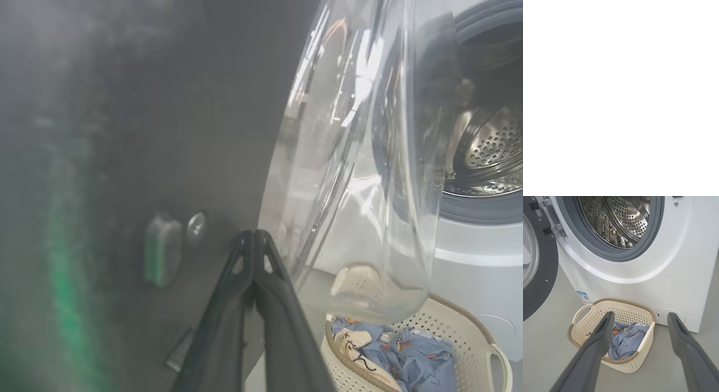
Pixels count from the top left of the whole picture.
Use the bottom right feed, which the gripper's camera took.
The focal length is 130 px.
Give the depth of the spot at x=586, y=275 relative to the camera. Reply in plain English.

The spot at x=586, y=275 appears at a camera distance of 0.562m.

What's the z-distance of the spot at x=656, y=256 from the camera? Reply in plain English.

Relative to the camera, the spot at x=656, y=256 sits at a depth of 0.365m.

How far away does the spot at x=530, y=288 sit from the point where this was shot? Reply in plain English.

The spot at x=530, y=288 has a depth from the camera of 0.453m.

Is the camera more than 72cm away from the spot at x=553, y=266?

No.

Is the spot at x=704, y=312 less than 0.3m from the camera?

No.

